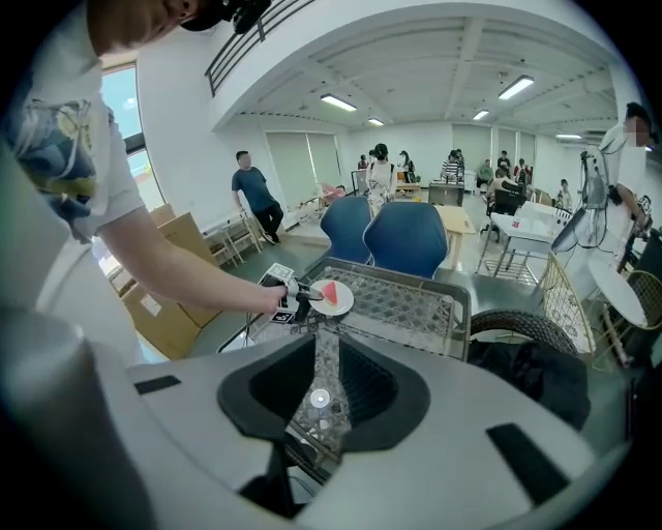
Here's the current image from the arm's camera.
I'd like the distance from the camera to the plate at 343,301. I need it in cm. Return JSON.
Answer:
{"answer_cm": 51.2}
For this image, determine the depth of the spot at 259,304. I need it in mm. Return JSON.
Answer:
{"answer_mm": 372}
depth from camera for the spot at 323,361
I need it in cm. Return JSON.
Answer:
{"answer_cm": 37.6}
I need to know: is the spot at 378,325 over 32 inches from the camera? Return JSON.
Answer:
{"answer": false}
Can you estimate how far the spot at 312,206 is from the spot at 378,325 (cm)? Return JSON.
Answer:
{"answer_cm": 459.9}
